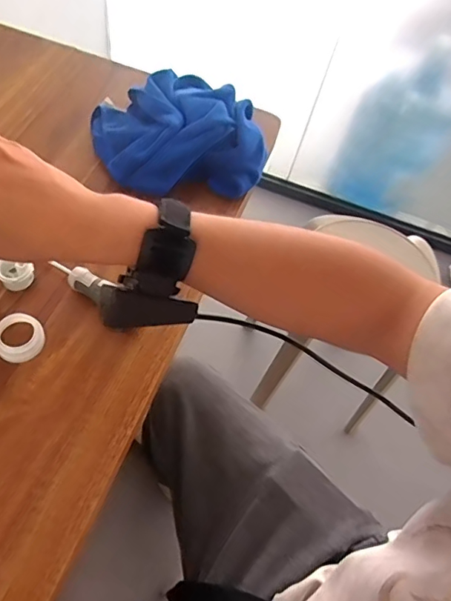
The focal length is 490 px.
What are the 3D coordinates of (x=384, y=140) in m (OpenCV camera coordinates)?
(0.409, -0.421, 1.371)

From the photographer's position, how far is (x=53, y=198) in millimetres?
306

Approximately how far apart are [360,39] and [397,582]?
4.167 feet

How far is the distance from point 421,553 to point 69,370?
0.317 metres

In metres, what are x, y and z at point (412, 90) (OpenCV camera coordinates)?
(0.478, -0.550, 1.376)

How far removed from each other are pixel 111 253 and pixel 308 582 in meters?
0.375

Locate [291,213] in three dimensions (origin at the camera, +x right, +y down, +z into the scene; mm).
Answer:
(198, -272, 1597)

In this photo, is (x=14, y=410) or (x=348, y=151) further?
(x=348, y=151)

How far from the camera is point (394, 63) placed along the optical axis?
1.312 metres

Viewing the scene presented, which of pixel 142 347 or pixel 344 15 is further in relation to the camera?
pixel 344 15

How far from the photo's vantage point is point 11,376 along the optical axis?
41.7 cm

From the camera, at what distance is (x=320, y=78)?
138.0 cm

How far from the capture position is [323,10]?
122.9 centimetres

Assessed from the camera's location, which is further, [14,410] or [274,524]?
[274,524]

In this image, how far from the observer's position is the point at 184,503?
584 mm

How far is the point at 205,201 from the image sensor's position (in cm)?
56.5

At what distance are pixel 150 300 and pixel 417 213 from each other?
131.9 centimetres

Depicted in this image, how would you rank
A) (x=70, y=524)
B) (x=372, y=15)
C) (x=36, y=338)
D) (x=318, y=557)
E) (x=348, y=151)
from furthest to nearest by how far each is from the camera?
(x=348, y=151)
(x=372, y=15)
(x=318, y=557)
(x=36, y=338)
(x=70, y=524)

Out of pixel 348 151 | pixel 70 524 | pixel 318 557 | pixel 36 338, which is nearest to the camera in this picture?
pixel 70 524

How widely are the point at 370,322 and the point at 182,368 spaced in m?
0.366

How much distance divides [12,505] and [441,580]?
0.300m

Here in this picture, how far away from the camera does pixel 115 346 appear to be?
450 mm

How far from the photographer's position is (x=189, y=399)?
0.641 metres
